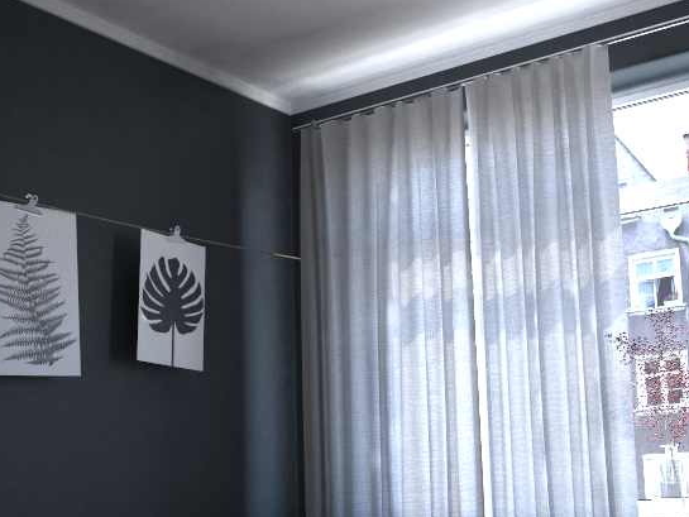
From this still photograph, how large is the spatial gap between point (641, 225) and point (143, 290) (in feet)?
7.09

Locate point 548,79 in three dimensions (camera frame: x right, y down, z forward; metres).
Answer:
(0.86, -0.76, 4.89)

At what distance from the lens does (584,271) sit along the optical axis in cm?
459

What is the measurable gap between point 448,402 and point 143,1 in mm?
2134

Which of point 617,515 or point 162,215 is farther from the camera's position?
point 162,215

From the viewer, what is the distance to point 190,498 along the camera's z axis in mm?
4886

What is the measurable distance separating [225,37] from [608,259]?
195 cm

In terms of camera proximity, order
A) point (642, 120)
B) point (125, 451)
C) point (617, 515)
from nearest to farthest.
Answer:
point (617, 515) → point (125, 451) → point (642, 120)

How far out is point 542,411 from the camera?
458cm

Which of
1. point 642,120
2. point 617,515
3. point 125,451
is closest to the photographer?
point 617,515

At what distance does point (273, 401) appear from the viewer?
5.47 m

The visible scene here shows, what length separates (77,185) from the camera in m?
4.64

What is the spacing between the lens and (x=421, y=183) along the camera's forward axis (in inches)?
204

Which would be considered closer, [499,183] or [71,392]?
[71,392]

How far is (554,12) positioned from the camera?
196 inches

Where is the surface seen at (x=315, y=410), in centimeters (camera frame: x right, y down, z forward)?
(-14, 72, 531)

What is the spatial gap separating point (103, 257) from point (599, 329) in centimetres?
206

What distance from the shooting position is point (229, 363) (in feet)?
17.2

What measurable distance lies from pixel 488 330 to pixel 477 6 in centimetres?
138

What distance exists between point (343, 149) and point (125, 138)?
43.7 inches

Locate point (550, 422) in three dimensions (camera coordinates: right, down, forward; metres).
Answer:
(0.83, 0.67, 4.56)

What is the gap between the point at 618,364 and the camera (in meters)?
4.47

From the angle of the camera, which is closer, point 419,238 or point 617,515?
point 617,515
